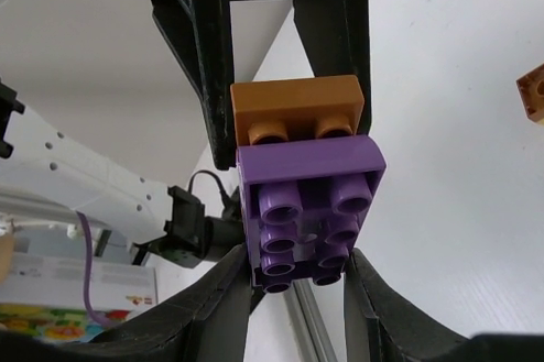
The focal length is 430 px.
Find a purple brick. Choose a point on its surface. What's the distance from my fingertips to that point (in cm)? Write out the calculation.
Where the fingertips would meet: pixel (297, 256), depth ≈ 14.9 cm
Purple brick: pixel (308, 192), depth ≈ 10.4 cm
Ahead = object depth - fingertip depth = 10.4 - 14.9 = -4.5 cm
Right of the fingertips ≈ 0.4 cm
Down from the fingertips ≈ -2.1 cm
Total distance = sqrt(ahead^2 + right^2 + down^2) = sqrt((-4.5)^2 + 0.4^2 + (-2.1)^2) = 5.0 cm
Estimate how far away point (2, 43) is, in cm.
61.7
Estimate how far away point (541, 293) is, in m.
0.277
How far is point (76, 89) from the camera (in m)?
0.696
